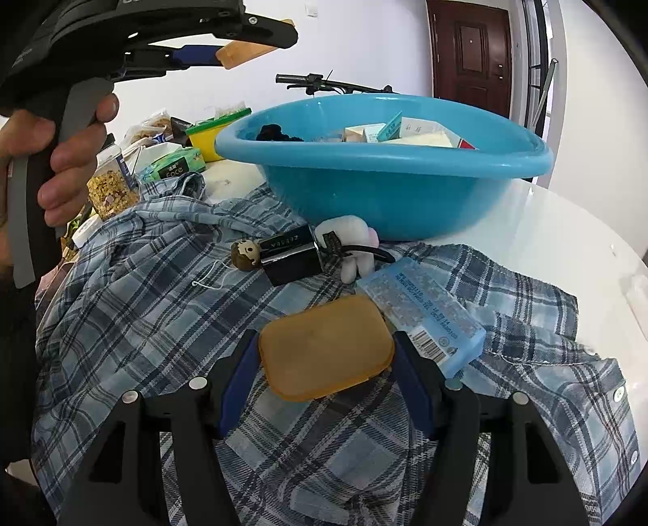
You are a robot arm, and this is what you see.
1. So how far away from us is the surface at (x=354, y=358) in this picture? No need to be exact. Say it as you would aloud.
ten centimetres
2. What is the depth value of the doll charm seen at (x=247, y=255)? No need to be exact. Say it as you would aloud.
nineteen centimetres
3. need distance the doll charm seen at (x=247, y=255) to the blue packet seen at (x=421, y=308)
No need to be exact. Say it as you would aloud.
thirteen centimetres
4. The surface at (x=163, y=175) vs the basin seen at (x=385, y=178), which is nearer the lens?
the basin seen at (x=385, y=178)
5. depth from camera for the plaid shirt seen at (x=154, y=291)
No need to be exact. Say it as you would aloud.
twenty centimetres
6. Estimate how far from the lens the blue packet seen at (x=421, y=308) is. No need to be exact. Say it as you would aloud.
thirteen centimetres
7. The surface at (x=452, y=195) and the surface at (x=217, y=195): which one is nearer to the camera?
the surface at (x=452, y=195)
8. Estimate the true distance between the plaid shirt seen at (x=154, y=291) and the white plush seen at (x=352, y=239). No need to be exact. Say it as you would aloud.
nineteen centimetres
